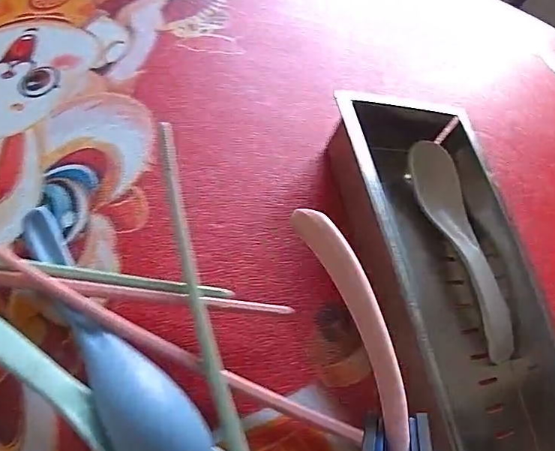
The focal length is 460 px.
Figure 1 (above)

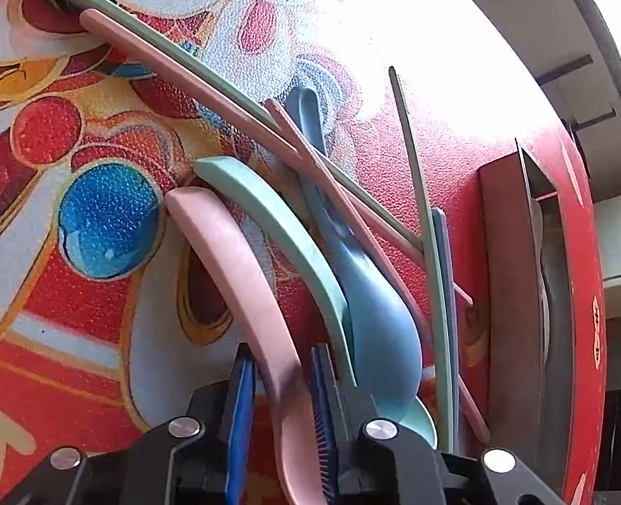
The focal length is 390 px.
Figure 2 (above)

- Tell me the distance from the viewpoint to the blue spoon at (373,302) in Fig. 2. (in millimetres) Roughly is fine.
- 145 millimeters from the camera.
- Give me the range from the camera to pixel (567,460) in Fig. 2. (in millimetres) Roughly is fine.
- It's about 223 millimeters away.
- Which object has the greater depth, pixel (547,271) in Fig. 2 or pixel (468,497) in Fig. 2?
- pixel (547,271) in Fig. 2
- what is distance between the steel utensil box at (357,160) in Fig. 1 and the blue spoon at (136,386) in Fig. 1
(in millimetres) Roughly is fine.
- The distance is about 155 millimeters.
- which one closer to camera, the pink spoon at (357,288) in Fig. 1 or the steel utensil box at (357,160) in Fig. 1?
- The pink spoon, I think.
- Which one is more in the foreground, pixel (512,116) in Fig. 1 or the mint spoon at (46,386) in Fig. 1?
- Going with the mint spoon at (46,386) in Fig. 1.
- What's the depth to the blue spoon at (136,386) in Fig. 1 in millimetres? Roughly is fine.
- Roughly 169 millimeters.
